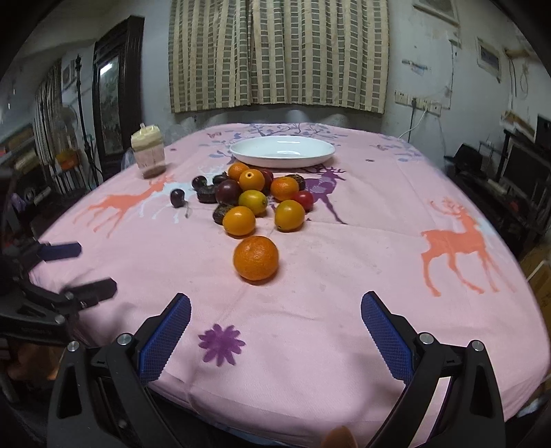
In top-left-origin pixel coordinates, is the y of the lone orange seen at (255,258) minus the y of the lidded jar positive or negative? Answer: positive
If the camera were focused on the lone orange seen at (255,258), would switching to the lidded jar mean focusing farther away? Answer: yes
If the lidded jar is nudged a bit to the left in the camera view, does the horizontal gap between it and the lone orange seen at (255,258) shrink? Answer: no
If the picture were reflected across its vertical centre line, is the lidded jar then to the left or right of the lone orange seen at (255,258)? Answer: right
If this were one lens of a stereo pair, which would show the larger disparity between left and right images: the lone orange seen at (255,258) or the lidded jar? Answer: the lone orange
